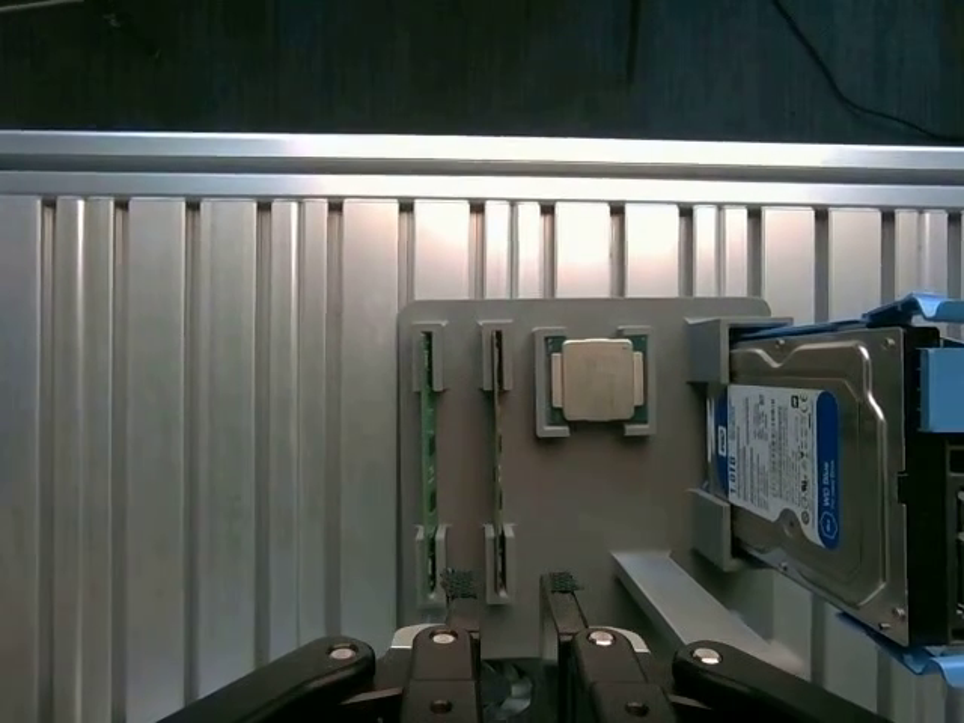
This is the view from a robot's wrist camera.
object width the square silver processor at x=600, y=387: 4.7 cm
